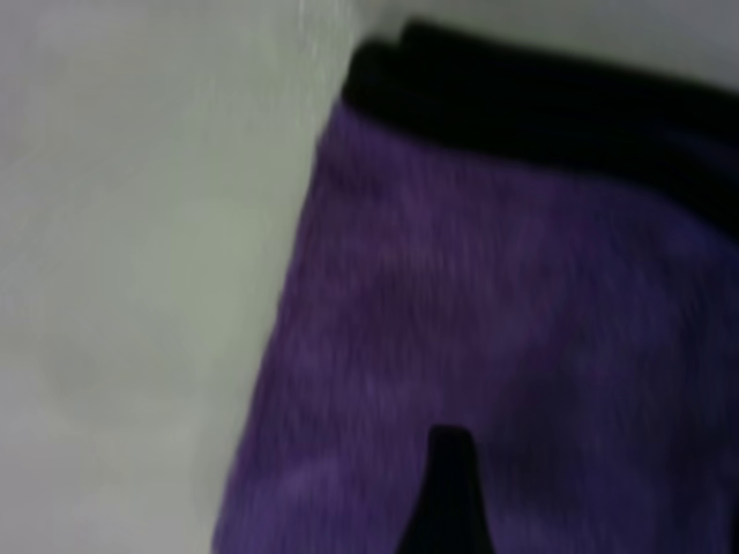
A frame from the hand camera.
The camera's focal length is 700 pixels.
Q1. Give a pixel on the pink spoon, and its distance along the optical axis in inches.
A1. can't see any pink spoon

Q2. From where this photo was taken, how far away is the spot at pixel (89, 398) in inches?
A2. 6.2 inches

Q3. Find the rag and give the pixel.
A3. (507, 312)

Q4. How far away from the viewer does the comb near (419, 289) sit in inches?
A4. comb not visible

